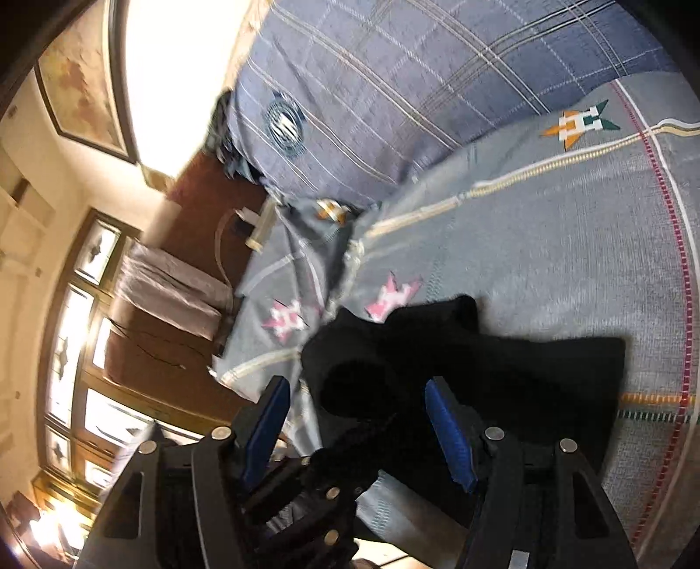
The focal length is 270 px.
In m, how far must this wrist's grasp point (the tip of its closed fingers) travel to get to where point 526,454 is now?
0.085

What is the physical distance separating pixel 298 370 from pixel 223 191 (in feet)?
1.993

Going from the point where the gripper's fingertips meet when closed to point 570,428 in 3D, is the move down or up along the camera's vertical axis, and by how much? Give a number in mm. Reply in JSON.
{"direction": "down", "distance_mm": 30}

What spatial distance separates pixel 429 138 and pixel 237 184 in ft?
2.054

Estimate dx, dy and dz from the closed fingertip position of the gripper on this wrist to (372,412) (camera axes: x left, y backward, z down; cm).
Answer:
(-1.0, -3.4, 3.0)

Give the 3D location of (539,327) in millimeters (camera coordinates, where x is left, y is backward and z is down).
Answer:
(-125, -151, 13)

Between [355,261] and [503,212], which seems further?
[355,261]

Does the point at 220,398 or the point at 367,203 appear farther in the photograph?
the point at 220,398

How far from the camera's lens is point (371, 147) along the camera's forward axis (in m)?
0.416

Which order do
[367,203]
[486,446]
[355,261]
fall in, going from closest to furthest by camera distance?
1. [486,446]
2. [355,261]
3. [367,203]

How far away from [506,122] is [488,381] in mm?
337

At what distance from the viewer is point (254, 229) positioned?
2.335ft

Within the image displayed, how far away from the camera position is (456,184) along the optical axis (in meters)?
0.298

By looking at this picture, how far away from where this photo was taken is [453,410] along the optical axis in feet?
0.290

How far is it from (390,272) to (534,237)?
0.203 meters

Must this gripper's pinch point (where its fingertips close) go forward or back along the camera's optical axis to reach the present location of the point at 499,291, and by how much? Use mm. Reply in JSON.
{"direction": "forward", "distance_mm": 62}

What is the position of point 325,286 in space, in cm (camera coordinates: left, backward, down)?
(5.5, -50.9, -4.1)

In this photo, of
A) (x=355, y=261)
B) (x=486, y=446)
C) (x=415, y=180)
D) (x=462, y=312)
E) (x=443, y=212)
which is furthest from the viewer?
(x=355, y=261)

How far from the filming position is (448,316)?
7.38 inches

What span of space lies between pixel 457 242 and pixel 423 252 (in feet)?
0.174

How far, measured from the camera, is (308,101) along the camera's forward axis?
390 mm

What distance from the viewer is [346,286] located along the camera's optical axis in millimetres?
484

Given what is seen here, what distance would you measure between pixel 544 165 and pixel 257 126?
599mm

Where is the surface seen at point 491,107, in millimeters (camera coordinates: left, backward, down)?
(-186, -253, -273)

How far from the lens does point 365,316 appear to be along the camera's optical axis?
0.365m

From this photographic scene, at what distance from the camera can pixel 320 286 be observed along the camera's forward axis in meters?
0.515

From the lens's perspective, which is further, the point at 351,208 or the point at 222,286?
the point at 222,286
